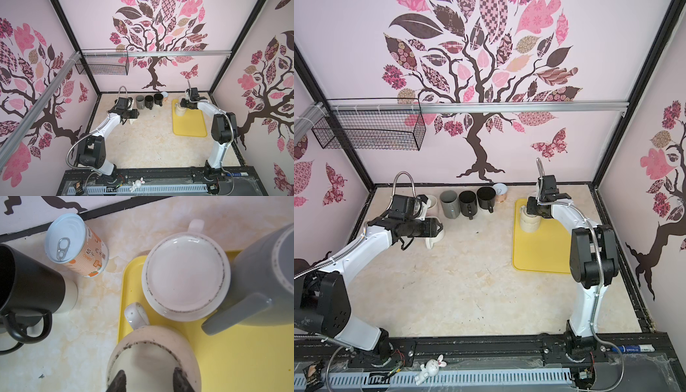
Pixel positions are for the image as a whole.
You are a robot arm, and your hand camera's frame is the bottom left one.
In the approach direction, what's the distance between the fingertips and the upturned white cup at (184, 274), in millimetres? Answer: approximately 52 mm
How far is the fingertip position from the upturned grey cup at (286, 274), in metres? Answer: approximately 0.11 m
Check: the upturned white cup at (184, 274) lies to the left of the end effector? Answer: no
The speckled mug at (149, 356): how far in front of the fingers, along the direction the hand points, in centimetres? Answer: approximately 1 cm
